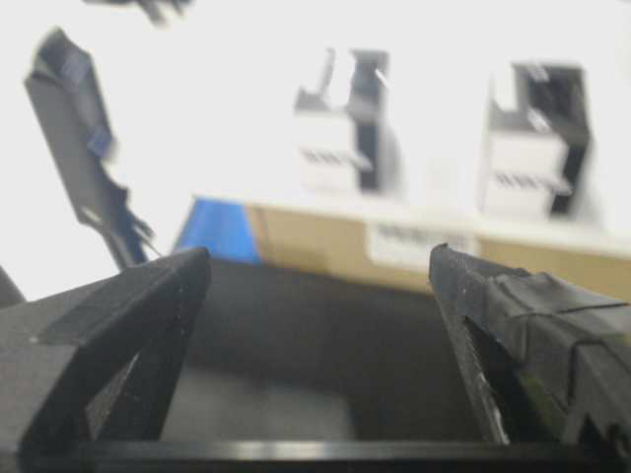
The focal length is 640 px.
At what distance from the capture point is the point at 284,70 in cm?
43.8

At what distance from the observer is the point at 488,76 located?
0.418 meters

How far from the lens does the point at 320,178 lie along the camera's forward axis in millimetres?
359

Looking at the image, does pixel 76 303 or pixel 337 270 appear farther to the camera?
pixel 337 270

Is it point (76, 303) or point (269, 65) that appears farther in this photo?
point (269, 65)

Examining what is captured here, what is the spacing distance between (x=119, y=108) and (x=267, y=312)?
0.560 ft

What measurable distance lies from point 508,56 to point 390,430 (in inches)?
10.03

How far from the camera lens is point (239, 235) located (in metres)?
0.565

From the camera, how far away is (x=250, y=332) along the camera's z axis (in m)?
0.439

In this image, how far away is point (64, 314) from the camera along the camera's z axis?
3.91 inches

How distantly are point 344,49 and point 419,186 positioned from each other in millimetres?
87

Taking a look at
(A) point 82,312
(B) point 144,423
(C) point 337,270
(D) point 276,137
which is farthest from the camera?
(C) point 337,270

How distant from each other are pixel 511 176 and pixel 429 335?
0.142 metres

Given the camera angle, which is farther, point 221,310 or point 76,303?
point 221,310

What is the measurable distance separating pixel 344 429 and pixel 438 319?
10.2 cm

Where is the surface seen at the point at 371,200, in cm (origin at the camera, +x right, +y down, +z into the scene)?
(3.4, -2.6, 36.2)

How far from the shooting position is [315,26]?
1.521ft

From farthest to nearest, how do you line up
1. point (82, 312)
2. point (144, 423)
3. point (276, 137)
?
point (276, 137)
point (144, 423)
point (82, 312)

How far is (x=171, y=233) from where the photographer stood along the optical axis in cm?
58.0

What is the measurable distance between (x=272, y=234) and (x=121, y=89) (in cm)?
14.3

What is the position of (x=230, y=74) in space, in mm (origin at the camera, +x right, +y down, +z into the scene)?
(-56, -118, 440)

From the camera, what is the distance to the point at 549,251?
0.396 meters

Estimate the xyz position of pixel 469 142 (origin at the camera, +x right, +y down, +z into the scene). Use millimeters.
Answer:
(94, -62, 382)
